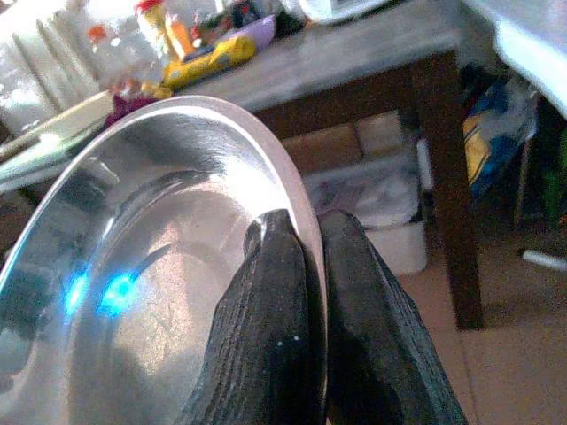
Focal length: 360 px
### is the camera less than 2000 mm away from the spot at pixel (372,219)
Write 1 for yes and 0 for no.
1

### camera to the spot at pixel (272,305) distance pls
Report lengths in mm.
~62 mm

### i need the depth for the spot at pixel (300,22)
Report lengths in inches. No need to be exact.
~40 in

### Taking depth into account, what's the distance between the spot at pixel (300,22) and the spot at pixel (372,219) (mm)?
~589 mm

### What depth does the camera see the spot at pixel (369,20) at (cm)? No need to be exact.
~75 cm

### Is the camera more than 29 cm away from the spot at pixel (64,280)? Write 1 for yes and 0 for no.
0

